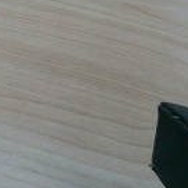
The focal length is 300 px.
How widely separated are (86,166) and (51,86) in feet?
0.164

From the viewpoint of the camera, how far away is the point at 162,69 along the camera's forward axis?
0.601 ft

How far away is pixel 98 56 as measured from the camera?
0.184 meters

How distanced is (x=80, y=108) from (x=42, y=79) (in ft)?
0.094

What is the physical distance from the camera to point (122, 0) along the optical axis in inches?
8.65

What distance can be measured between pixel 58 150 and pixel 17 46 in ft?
0.247

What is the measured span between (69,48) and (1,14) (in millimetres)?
56

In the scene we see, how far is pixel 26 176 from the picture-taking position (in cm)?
13.3

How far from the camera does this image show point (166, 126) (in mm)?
98

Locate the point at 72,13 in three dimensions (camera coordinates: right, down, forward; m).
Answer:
(-0.015, -0.055, 0.207)

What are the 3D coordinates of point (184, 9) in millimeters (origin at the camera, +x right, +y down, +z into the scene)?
(59, -57, 220)

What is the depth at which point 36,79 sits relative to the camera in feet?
0.552

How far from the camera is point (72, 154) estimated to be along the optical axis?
0.143 meters

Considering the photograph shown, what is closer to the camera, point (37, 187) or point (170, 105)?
point (170, 105)

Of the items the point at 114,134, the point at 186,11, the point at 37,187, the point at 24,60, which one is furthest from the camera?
the point at 186,11

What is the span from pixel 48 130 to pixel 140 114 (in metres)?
0.048

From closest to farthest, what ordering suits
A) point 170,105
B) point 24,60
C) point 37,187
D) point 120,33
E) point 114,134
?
point 170,105
point 37,187
point 114,134
point 24,60
point 120,33

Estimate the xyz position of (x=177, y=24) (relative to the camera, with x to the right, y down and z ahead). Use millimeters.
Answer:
(52, -45, 210)

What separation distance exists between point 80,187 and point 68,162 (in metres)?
0.013

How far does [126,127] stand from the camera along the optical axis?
0.156 meters

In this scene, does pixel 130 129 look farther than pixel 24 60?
No

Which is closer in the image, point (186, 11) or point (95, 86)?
point (95, 86)

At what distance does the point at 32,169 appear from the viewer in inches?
5.33
